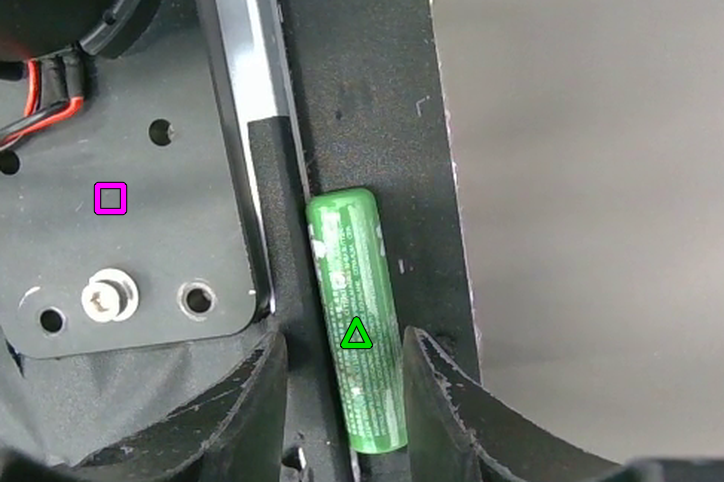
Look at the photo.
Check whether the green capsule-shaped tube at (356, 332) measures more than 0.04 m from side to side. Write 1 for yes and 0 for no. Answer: 0
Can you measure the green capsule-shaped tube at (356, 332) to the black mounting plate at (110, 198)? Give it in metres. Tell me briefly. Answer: Straight line: 0.067 m.
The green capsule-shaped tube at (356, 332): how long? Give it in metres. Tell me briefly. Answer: It measures roughly 0.069 m.
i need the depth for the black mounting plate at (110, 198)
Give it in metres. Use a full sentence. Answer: The camera is 0.136 m from the black mounting plate at (110, 198).
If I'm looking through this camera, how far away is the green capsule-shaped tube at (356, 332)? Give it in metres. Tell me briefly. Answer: It's 0.146 m away.
